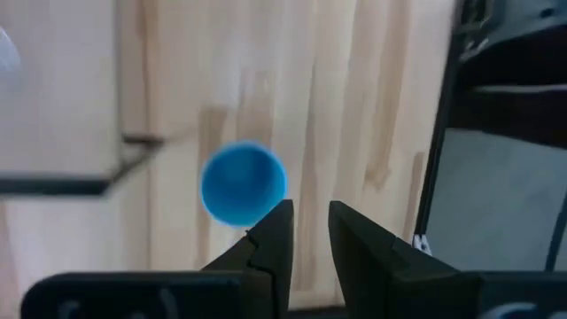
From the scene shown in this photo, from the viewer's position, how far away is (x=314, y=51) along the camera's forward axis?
344 mm

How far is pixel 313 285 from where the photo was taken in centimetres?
41.7

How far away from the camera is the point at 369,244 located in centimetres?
7.0

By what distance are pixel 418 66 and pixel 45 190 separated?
1.328 ft

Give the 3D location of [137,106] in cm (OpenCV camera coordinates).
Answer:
(-16.3, -6.1, 31.4)

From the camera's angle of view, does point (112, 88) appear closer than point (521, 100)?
Yes

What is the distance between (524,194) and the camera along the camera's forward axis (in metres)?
1.567

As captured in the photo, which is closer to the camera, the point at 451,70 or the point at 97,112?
the point at 97,112

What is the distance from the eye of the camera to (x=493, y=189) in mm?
1509

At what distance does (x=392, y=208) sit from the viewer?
41.8 centimetres

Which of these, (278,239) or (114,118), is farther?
(114,118)

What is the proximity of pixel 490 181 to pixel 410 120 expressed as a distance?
1.429m

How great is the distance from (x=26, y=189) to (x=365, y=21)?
36.0 cm

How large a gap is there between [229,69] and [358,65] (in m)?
0.159

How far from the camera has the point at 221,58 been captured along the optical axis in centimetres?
32.3

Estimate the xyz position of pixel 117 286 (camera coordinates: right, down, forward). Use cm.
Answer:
(-2.1, 1.5, 3.5)

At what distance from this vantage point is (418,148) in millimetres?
406

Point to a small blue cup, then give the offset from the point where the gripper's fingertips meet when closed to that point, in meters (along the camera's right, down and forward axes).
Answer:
[244, 184], offset (-0.056, 0.005, 0.206)
